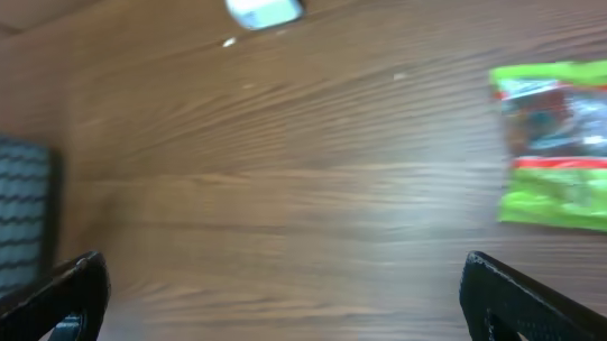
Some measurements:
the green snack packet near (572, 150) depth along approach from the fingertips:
209 millimeters
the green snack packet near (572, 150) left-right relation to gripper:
Right
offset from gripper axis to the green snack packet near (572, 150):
Right 250 millimeters; down 69 millimeters
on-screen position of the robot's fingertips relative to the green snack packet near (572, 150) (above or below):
Below
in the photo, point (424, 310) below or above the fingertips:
Below
